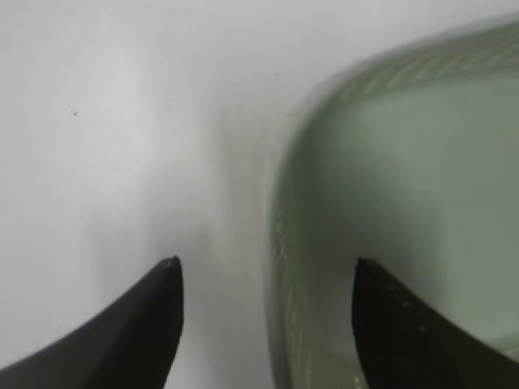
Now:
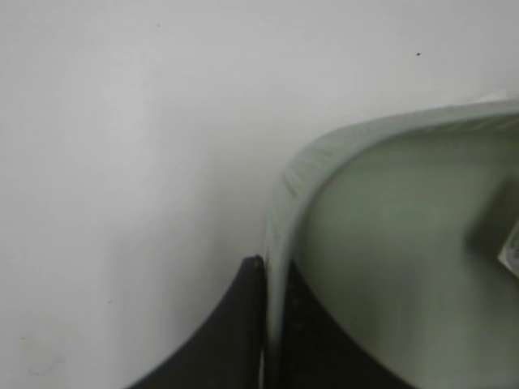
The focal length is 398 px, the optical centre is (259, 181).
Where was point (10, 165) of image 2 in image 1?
out of view
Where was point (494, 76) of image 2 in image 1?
out of view
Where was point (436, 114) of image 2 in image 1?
out of view
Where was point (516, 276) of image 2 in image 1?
out of view
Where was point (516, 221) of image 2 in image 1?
out of view
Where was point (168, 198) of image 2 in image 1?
out of view
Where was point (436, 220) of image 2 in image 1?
out of view
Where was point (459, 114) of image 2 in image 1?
out of view
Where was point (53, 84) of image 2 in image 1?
out of view
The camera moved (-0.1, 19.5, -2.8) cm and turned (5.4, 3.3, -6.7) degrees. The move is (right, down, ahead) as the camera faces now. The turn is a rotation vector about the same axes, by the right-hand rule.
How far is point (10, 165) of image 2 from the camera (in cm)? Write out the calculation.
Match in image 1: out of view, so can't triangulate
Estimated depth ~ 18.0 cm
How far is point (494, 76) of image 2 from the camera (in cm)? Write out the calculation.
Match in image 1: out of view, so can't triangulate
Estimated depth ~ 21.6 cm
